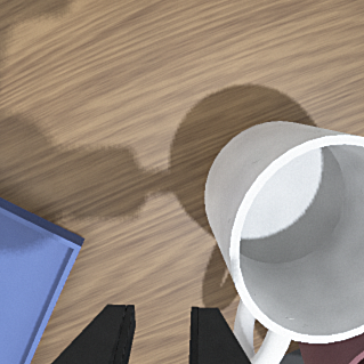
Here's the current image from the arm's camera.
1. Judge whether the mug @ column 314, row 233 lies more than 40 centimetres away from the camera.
No.
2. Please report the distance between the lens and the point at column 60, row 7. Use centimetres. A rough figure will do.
About 21 centimetres.
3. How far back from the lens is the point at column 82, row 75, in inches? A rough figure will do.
About 9 inches.
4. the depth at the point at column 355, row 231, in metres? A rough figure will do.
About 0.21 metres.
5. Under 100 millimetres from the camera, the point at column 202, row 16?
No.
